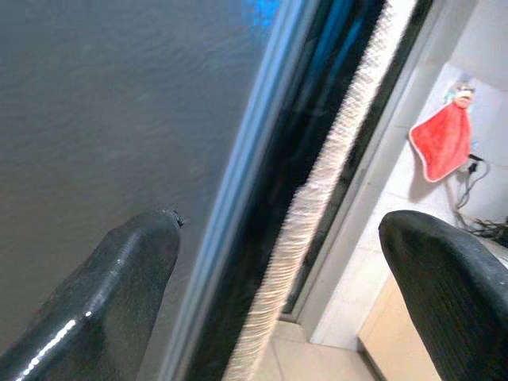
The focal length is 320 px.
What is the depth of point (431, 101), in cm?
107.2
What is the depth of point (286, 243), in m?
0.120
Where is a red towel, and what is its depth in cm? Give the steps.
Position in the image: (440, 143)
Edges: (432, 116), (469, 155)
Apparent size = √((469 - 432)² + (155 - 116)²) = 54 px
Physical size ≈ 19.0 cm
Distance from the camera = focal length × physical size / apparent size = 320 × 19.0 / 54 = 112.6 cm
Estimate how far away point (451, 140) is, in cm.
106.4
